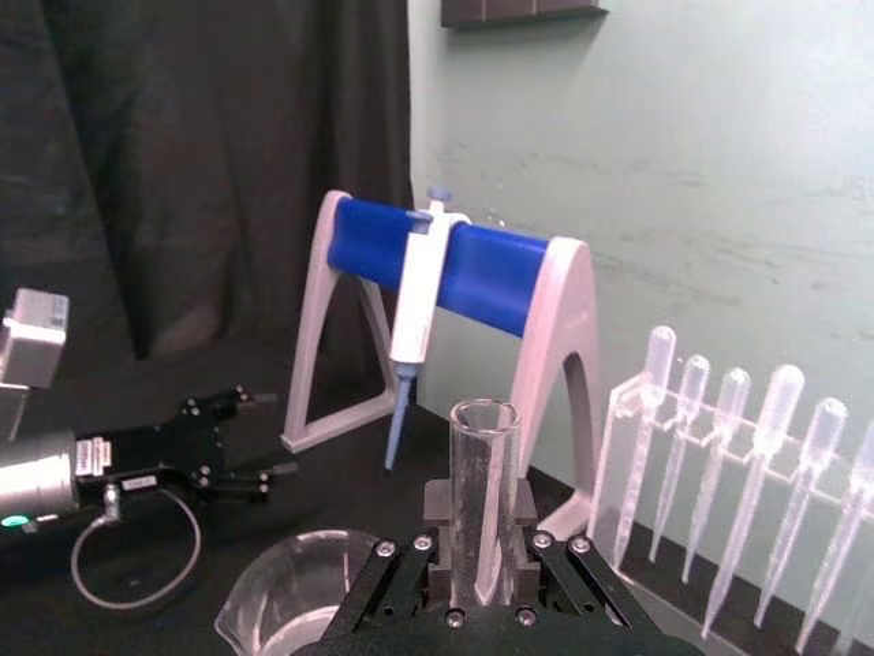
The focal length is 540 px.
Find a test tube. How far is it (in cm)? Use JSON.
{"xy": [478, 450], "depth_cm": 13.0}
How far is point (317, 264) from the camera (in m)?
0.55
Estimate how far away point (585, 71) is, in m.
0.71
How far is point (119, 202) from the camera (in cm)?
71.5
